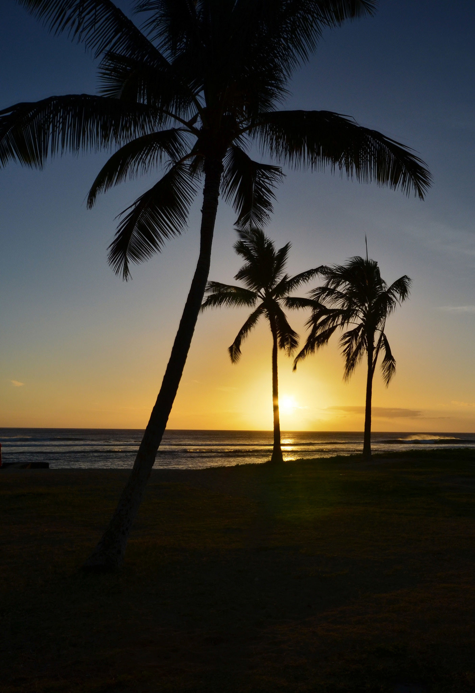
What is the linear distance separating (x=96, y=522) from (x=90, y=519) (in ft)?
1.01

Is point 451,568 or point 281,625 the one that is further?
point 451,568

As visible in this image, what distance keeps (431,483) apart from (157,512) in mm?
7900

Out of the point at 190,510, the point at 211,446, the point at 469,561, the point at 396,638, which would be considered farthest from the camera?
the point at 211,446

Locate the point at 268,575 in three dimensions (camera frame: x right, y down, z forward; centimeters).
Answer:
(37, 272, 591)

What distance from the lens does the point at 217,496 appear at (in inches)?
494

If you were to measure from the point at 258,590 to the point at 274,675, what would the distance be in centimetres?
196

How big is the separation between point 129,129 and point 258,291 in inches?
601

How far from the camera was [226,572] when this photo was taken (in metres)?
6.05

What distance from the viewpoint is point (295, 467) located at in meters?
20.0

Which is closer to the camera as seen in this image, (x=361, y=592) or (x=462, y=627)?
(x=462, y=627)

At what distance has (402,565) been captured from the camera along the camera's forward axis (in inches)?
244

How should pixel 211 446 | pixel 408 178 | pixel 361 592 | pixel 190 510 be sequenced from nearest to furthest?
1. pixel 361 592
2. pixel 408 178
3. pixel 190 510
4. pixel 211 446

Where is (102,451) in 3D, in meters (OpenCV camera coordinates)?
(-13.42, 10.41, 49.34)

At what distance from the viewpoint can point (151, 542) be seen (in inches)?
293

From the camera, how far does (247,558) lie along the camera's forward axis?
6.62m

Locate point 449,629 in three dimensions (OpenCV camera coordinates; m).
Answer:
(1.76, 2.35, 4.13)

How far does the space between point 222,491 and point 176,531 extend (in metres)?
5.39

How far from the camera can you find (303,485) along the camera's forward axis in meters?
14.4

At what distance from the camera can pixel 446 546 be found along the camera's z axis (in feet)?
23.3

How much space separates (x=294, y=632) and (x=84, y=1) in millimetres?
7581

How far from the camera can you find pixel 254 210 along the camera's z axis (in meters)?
9.69

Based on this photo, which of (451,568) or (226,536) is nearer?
(451,568)
